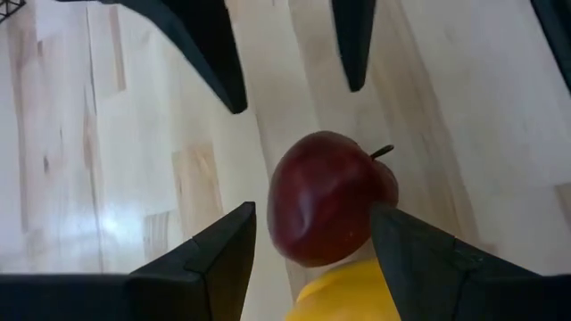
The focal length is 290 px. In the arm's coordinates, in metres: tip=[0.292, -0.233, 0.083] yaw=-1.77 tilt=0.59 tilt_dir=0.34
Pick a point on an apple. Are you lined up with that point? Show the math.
Apple: pixel (332, 179)
Spot straight below the gripper: (330, 212)
Error right in the picture: about 0.002 m
Error up in the picture: about 0.016 m
Picture right, in the arm's axes = (cos(yaw), sin(yaw)) = (cos(-1.77), sin(-1.77)) = (-0.198, -0.980)
Picture up, in the arm's axes = (-sin(yaw), cos(yaw)) = (0.980, -0.198)
Move = error right * picture right + error up * picture up = 0.002 * (-0.198, -0.980) + 0.016 * (0.980, -0.198) = (0.015, -0.005) m
Goal = tip + move = (0.292, -0.233) + (0.015, -0.005) = (0.307, -0.238) m
Length of the move = sqrt(0.015^2 + (-0.005)^2) = 0.016 m
Lined up (within 0.02 m)? 0.016 < 0.02, so yes
